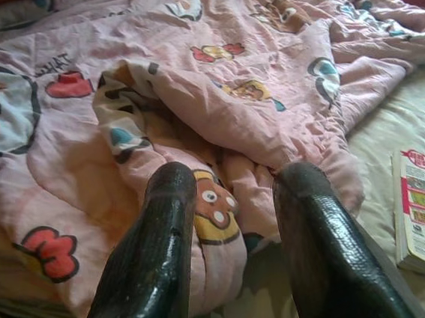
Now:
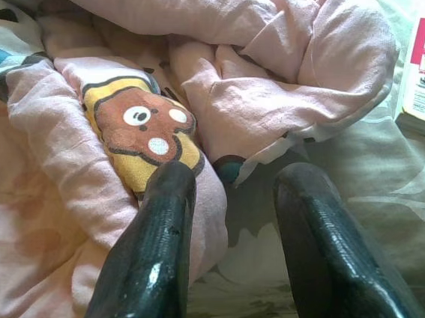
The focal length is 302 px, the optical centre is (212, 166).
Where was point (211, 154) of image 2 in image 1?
[242, 229]
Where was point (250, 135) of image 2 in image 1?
[270, 224]
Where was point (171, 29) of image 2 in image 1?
[232, 147]
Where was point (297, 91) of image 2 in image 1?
hidden
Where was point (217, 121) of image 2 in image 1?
[251, 210]
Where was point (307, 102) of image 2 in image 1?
hidden
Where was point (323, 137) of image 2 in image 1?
hidden
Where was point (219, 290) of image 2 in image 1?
out of view
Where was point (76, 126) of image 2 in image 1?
hidden
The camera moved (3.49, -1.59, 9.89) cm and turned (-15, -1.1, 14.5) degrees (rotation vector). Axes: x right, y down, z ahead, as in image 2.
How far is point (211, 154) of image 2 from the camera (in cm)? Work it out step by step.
Same point in image 1: (242, 229)
Lens distortion: small
With the camera's turn undone = (242, 229) rotated by (15, 1.1, -14.5) degrees = (252, 140)
Shift in x = 252 - 211 = 41 px
Pixels from centre = 252 - 212 = 40 px
Depth = (focal length * move right - pixels from centre * move ahead) / shift = (302 * 3.49 - 40 * 9.89) / 41 = (1053.98 - 395.6) / 41 = 658.38 / 41 = 16.1 cm
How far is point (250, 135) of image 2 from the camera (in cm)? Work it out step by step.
Same point in image 1: (270, 224)
Lens distortion: small
With the camera's turn undone = (270, 224) rotated by (15, 1.1, -14.5) degrees = (278, 128)
Shift in x = 278 - 250 = 28 px
Pixels from centre = 278 - 212 = 66 px
Depth = (focal length * move right - pixels from centre * move ahead) / shift = (302 * 3.49 - 66 * 9.89) / 28 = (1053.98 - 652.74) / 28 = 401.24 / 28 = 14.3 cm
